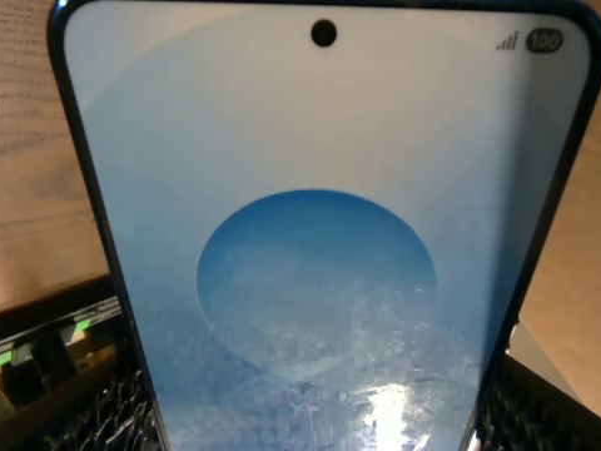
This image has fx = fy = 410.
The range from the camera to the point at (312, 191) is 7 cm.
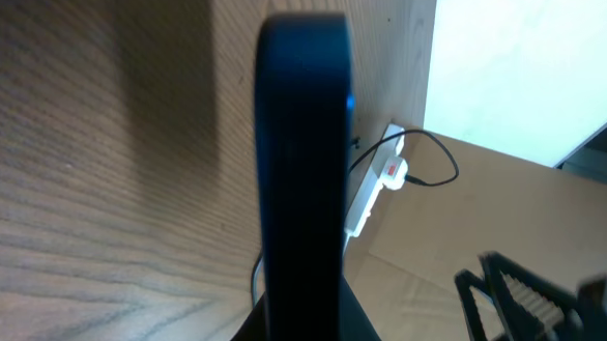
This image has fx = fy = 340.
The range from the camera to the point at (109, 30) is 13 cm.
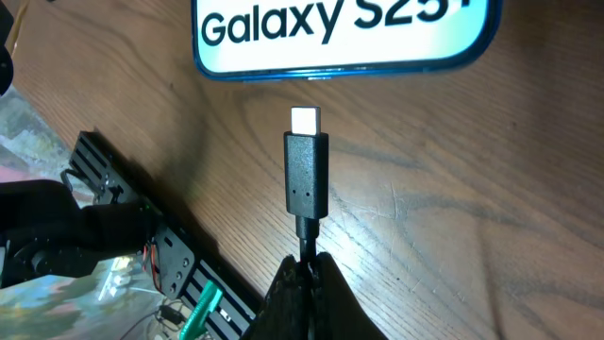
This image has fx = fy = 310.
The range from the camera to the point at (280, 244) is 31 cm.
